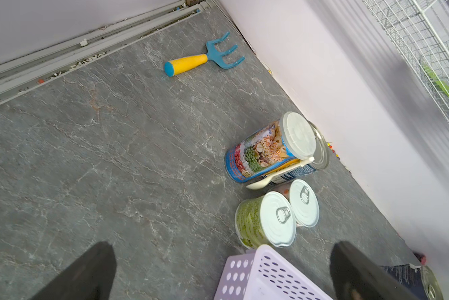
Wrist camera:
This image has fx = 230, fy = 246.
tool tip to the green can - 10.3 in
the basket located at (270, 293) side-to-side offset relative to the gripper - right: 3.2 in
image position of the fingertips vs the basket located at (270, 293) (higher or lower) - higher
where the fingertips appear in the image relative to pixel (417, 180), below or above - below
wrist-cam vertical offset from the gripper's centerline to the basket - down: 11.5 in
